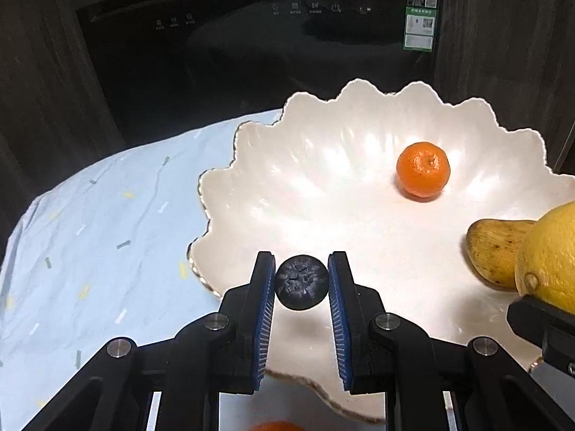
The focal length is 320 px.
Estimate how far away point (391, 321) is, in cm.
7.8
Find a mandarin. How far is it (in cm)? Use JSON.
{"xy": [423, 171], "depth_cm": 25.0}
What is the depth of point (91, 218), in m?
0.280
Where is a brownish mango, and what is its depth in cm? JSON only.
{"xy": [493, 252], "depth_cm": 19.1}
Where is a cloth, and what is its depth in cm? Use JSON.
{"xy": [95, 221], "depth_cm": 27.7}
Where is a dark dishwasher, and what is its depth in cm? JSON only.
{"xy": [252, 43], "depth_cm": 44.9}
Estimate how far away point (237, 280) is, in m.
0.186
